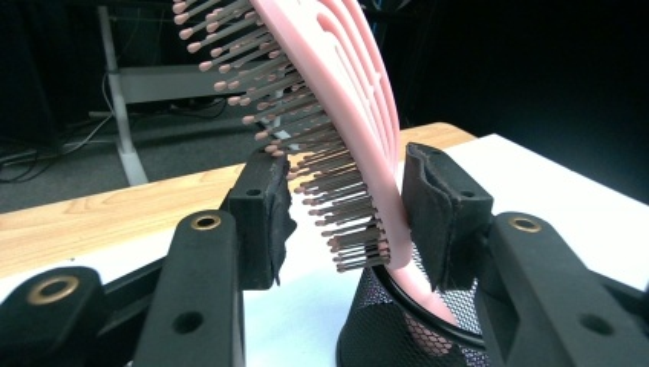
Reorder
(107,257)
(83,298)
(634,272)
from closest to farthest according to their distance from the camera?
(83,298) → (107,257) → (634,272)

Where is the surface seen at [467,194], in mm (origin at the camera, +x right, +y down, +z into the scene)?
(35, 3, 80)

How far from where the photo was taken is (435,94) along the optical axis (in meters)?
1.405

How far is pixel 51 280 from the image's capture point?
2.33 inches

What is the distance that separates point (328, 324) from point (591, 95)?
44.21 inches

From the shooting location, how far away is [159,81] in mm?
1458

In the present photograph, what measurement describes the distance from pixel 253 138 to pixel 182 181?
1475mm

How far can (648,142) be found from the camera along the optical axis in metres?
0.875

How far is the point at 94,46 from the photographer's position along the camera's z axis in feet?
4.309

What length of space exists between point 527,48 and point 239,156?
124.9cm

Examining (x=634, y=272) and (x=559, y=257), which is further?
(x=634, y=272)

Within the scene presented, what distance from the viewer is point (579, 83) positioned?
3.195 ft

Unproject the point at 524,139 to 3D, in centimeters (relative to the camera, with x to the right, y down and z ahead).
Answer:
(68.9, -14.7, 112.6)

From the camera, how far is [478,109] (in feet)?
4.104

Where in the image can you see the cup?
(398, 305)

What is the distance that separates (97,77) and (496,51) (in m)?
1.573

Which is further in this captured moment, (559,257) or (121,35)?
(121,35)

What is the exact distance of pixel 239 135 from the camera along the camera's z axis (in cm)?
180.7
